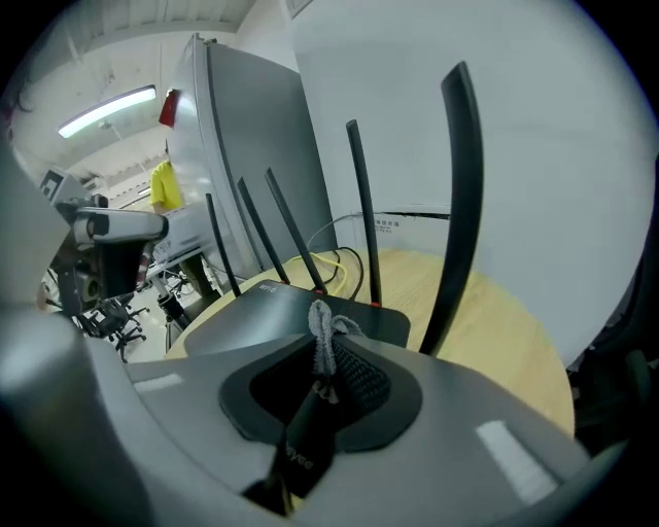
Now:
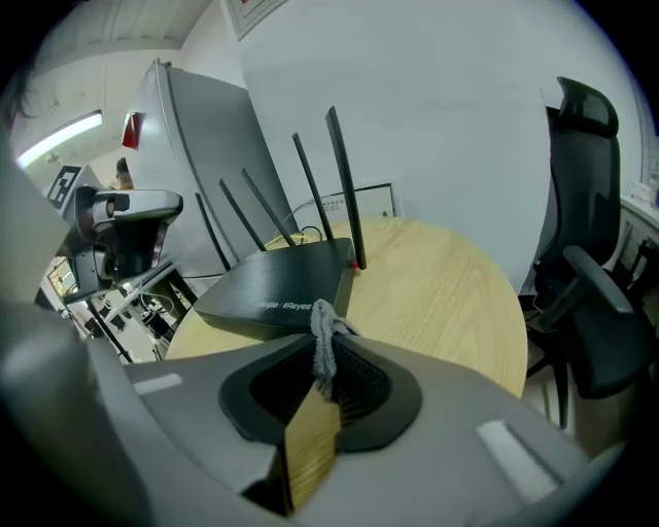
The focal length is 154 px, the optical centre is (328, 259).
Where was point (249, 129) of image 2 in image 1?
[298, 117]
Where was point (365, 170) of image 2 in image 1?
[436, 189]
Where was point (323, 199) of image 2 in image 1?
[376, 215]
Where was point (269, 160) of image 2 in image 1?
[316, 154]
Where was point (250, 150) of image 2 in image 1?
[296, 141]
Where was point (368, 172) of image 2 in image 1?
[439, 193]
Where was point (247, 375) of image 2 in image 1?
on the gripper
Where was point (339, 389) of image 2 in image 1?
on the gripper
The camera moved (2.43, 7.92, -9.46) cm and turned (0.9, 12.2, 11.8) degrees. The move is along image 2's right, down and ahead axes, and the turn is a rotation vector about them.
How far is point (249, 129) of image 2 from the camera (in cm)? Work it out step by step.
Same point in image 1: (298, 117)
Lens distortion: too large to triangulate
Depth by eye ≈ 55.5 cm
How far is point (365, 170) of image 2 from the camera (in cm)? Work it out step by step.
Same point in image 1: (436, 189)
Lens distortion: too large to triangulate
Depth by eye ≈ 41.1 cm
